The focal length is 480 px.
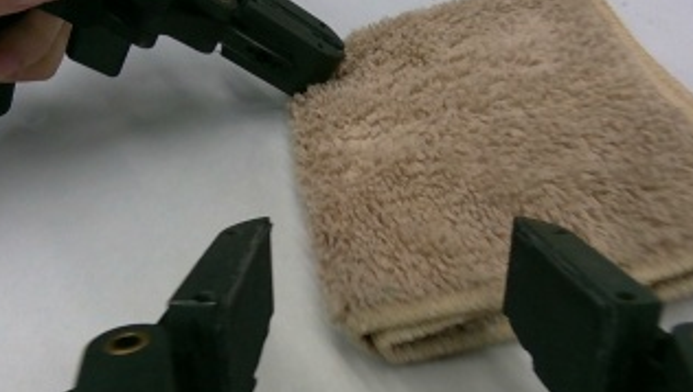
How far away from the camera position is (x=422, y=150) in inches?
6.04

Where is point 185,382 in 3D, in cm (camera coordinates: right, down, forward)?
(-2.4, 2.8, 7.0)

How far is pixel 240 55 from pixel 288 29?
1.9cm

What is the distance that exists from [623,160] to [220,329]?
124 millimetres

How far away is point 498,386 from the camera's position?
0.121m

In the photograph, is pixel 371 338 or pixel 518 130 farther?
pixel 518 130

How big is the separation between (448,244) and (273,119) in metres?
0.096

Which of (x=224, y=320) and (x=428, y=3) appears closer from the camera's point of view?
(x=224, y=320)

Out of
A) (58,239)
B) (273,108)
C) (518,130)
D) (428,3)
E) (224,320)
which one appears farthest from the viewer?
(428,3)

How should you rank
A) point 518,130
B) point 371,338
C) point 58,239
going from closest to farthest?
point 371,338, point 518,130, point 58,239

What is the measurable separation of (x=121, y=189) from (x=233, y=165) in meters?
0.044

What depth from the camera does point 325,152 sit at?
0.526 ft

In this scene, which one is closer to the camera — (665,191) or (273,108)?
(665,191)

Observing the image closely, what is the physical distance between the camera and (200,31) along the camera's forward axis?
15.7 cm

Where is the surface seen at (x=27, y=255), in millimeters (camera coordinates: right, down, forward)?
(-115, 21, 170)

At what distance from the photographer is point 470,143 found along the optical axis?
0.497ft

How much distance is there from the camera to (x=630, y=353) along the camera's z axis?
0.216 ft

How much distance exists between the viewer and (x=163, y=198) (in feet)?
0.581

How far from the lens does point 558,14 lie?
17.7cm

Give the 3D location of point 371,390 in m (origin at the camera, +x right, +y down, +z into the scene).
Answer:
(0.007, 0.053, 0.125)

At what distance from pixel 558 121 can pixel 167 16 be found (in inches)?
4.94

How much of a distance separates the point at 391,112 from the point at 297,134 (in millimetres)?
34

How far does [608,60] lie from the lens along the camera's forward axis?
160mm
